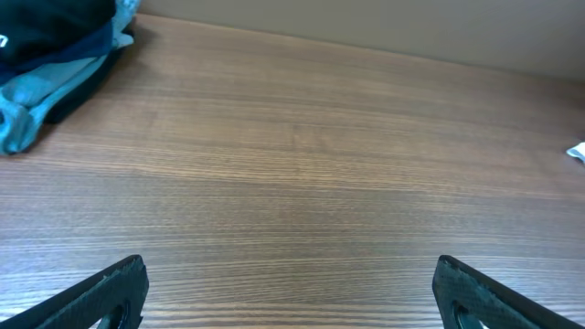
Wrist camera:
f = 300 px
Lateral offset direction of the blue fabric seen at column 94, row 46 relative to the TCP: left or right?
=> Left.
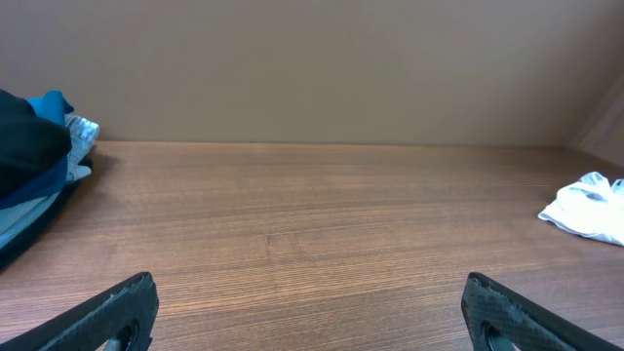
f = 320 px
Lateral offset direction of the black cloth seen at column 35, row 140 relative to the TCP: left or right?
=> Left.
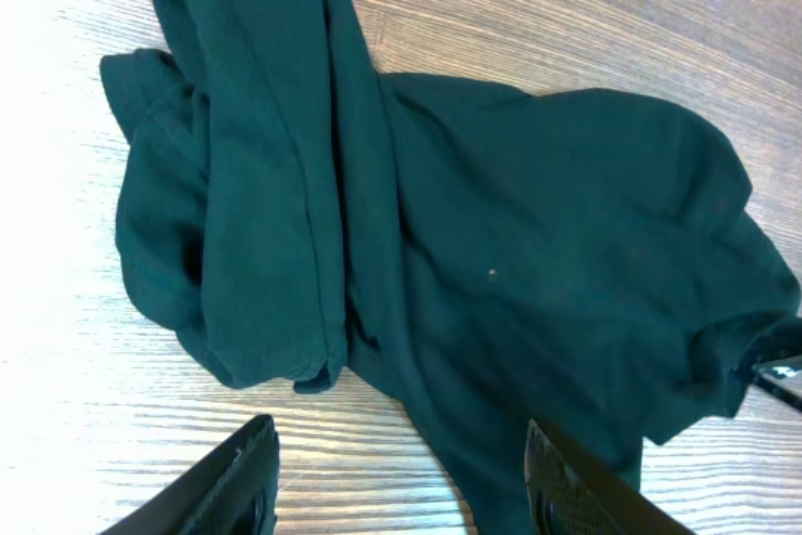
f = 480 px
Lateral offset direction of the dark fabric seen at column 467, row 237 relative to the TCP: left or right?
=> Right.
